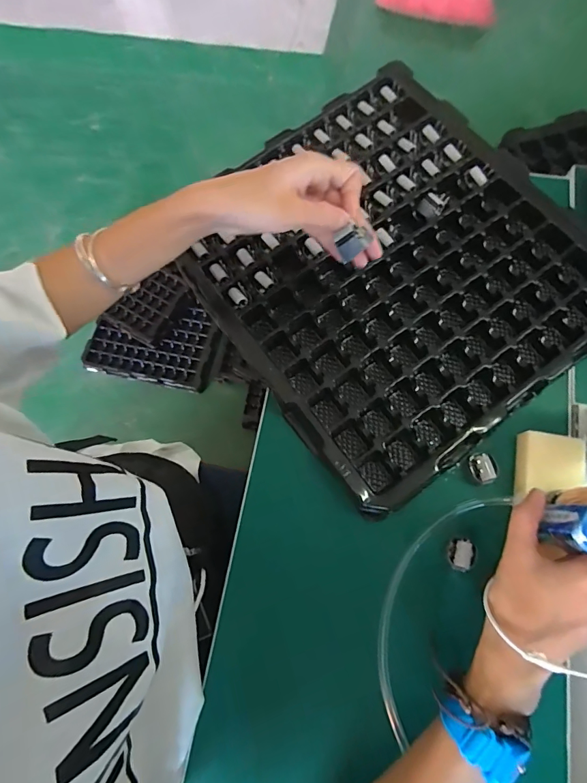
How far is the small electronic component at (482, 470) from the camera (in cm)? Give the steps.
Edge pixels: (482, 453), (482, 485)
Real size ≈ 2.9 cm
Apparent size = 485 - 453 = 32 px
Focal length ≈ 410 px
Depth = focal length · real size / apparent size = 410 · 2.9 / 32 = 37.2 cm
